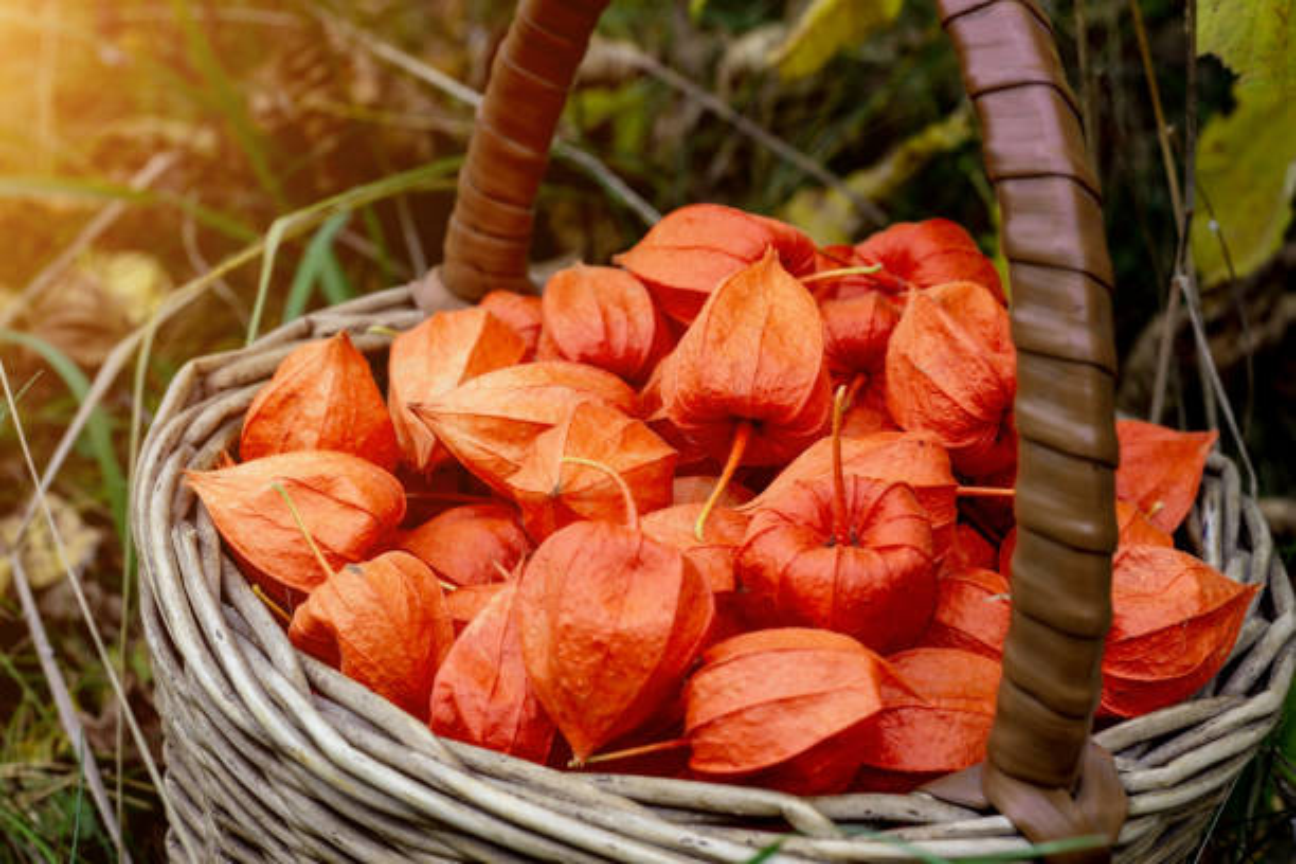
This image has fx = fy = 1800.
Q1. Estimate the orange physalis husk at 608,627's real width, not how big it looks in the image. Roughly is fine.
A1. 4 cm

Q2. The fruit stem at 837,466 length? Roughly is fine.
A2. 4 cm

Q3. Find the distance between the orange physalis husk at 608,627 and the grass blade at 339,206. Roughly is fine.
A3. 22 cm

